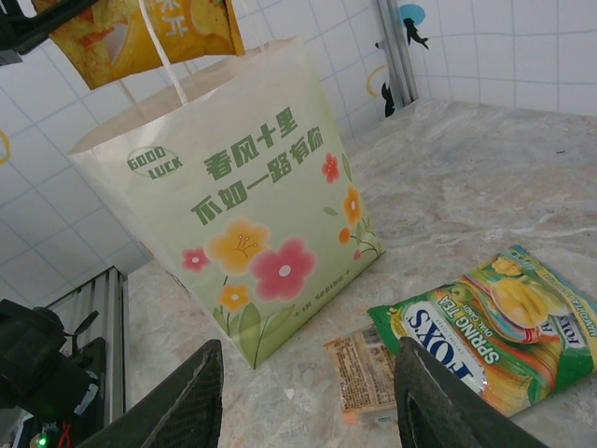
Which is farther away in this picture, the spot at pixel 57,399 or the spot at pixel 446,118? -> spot at pixel 446,118
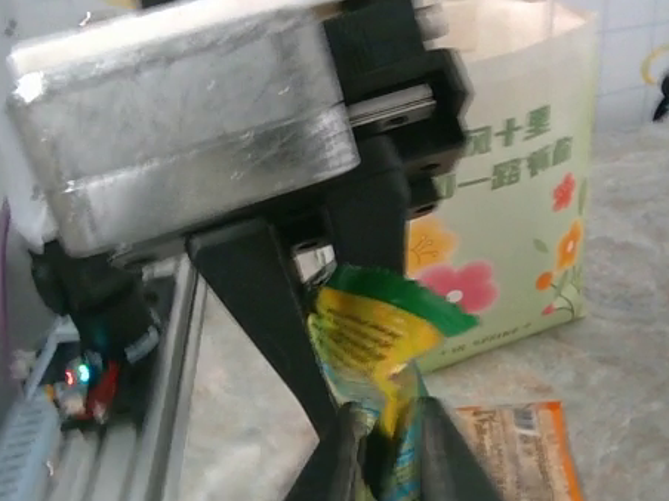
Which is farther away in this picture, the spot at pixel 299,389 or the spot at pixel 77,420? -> spot at pixel 77,420
